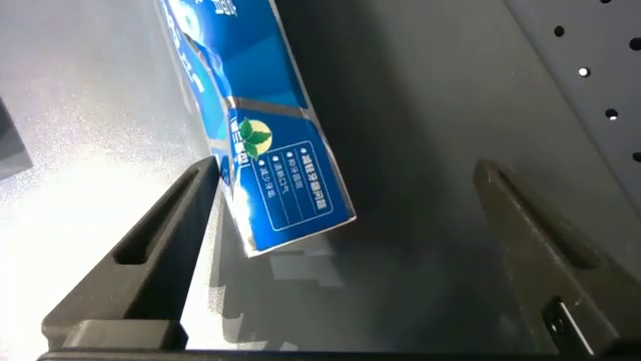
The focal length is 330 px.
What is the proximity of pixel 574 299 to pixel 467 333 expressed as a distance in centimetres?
8.8

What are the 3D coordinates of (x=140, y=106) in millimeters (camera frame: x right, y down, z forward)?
(-79, -33, 147)

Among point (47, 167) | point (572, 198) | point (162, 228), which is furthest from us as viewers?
point (572, 198)

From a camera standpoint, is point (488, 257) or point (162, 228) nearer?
point (162, 228)

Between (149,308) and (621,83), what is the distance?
0.705ft

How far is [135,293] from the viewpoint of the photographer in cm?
7.3

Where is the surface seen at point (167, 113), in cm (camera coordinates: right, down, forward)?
(-6.8, -3.0, 14.8)

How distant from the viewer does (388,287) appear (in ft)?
0.494

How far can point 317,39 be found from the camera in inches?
6.67

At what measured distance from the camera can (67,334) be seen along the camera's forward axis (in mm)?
67

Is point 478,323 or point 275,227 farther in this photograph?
point 478,323

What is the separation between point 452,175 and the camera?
167 millimetres

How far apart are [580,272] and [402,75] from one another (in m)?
0.122

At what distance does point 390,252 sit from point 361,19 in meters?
0.120

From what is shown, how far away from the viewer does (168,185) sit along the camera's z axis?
14.2 centimetres

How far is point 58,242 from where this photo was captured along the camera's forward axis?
0.131m

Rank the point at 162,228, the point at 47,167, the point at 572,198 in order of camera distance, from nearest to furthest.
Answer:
the point at 162,228 → the point at 47,167 → the point at 572,198

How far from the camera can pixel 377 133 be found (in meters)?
0.165

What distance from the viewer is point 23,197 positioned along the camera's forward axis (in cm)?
13.3

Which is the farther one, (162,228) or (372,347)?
(372,347)

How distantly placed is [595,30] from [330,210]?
158 mm

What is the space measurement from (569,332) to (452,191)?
0.093m

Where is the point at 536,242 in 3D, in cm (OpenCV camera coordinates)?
(5.7, 1.6, 8.9)
